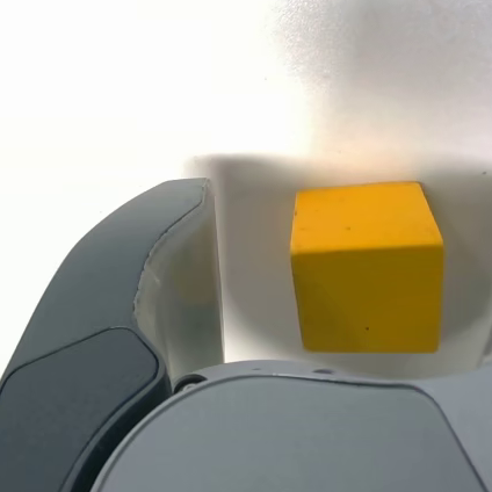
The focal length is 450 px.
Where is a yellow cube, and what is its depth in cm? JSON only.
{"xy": [367, 244], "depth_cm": 12.2}
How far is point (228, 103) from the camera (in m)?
0.153
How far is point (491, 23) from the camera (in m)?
0.125
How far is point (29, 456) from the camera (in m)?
0.061
